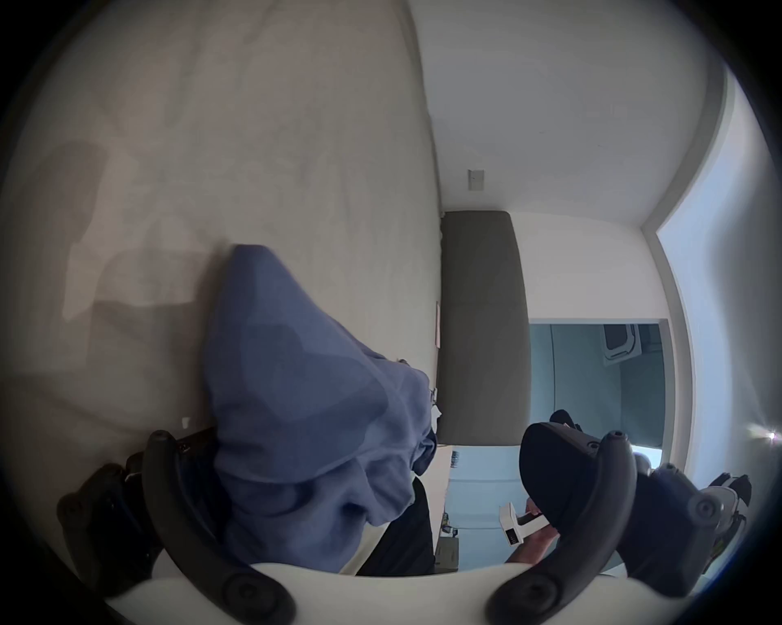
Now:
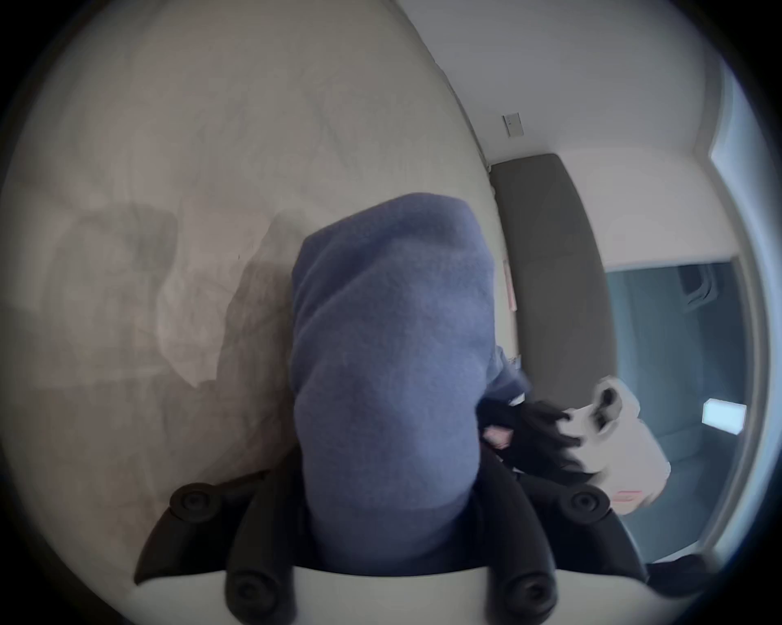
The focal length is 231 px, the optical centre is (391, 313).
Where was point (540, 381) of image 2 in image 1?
[454, 411]
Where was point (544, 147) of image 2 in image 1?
[498, 205]
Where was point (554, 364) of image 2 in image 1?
[470, 399]
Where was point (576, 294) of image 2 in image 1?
[498, 340]
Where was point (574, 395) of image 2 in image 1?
[484, 430]
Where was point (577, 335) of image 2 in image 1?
[494, 376]
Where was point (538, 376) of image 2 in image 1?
[453, 406]
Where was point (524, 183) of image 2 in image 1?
[470, 234]
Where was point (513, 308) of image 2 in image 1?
[438, 345]
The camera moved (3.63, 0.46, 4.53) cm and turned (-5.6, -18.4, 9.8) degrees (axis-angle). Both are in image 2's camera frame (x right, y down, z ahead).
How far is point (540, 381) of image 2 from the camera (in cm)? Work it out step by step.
In image 1: (454, 411)
Lens distortion: too large to triangulate
Estimated depth ~ 87.4 cm
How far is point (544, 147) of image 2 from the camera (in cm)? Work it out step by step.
In image 1: (498, 205)
Lens distortion: too large to triangulate
Estimated depth ~ 99.4 cm
